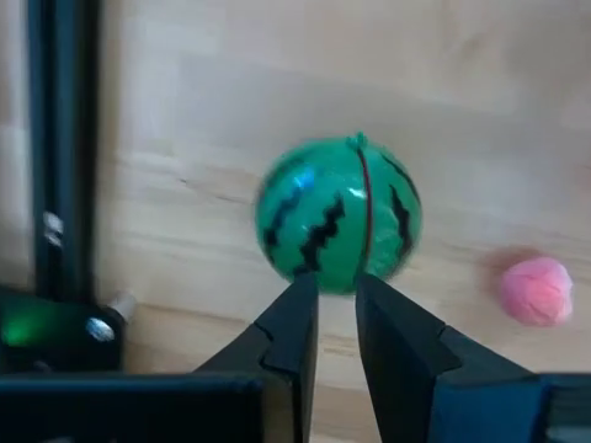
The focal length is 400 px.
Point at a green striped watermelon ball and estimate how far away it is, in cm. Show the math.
Position in the image: (340, 214)
Opposite edges: (261, 249), (411, 182)
Size in pixels = √((411 - 261)² + (249 - 182)²) = 164 px
Real size ≈ 5.9 cm
Depth = focal length · real size / size in pixels = 400 · 5.9 / 164 = 14.4 cm
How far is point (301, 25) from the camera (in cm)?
16.4
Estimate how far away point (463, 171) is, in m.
0.181
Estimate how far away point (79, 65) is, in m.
0.161
